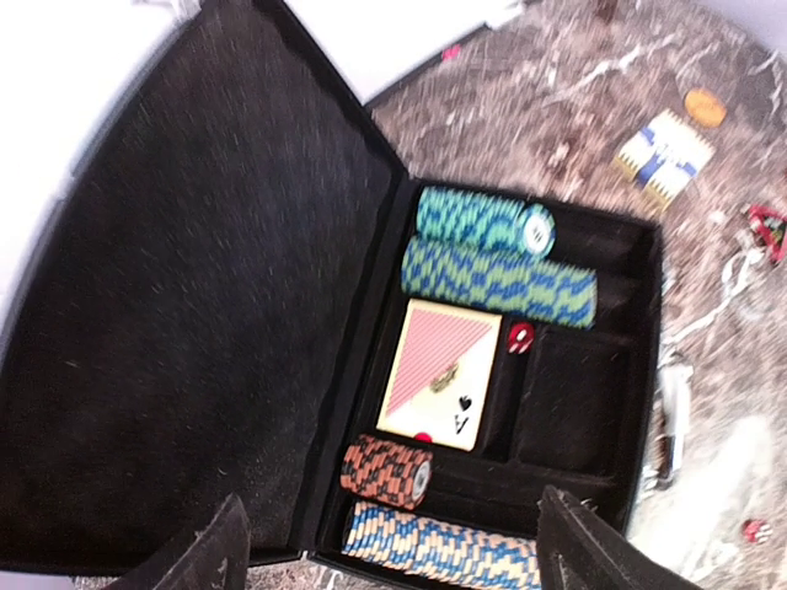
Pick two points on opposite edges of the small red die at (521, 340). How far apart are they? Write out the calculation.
Actual size ≈ 2.2 cm
Opposite edges: (521, 322), (521, 353)
Size in pixels = 353 - 322 = 31 px
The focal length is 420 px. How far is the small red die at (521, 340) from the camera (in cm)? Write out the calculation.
Distance = focal length × actual size / size in pixels = 420 × 2.2 / 31 = 29.8 cm
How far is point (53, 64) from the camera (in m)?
0.18
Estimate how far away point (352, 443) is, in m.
0.26
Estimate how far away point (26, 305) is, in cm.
11.2
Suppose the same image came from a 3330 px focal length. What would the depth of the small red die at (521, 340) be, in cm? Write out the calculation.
Distance = focal length × actual size / size in pixels = 3330 × 2.2 / 31 = 236.3 cm
